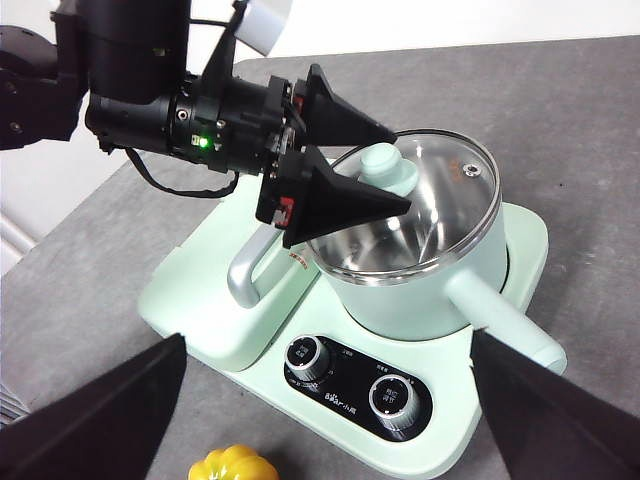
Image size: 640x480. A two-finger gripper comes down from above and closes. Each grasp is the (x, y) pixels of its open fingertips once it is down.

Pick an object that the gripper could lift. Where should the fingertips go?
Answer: [[361, 400], [434, 402]]

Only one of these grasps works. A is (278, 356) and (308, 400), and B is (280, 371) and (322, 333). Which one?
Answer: B

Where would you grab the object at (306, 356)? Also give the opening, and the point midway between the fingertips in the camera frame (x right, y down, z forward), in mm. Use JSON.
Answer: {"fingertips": [[304, 329], [318, 396]], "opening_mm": 65, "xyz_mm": [-14, 102, 377]}

